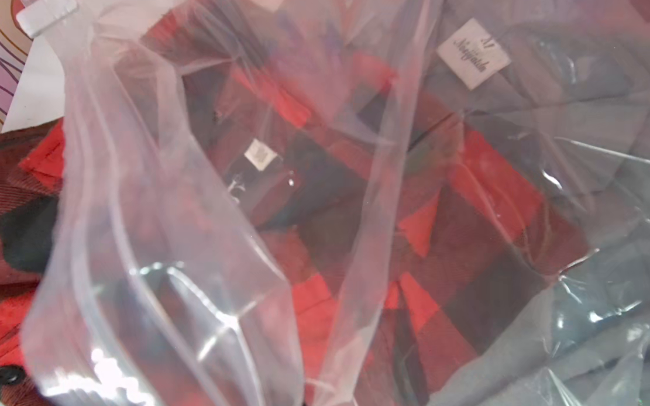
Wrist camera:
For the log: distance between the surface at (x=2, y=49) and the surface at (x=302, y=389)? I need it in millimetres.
772 millimeters
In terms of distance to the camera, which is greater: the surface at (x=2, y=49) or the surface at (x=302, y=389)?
The surface at (x=2, y=49)
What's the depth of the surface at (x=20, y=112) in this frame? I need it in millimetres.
546 millimeters
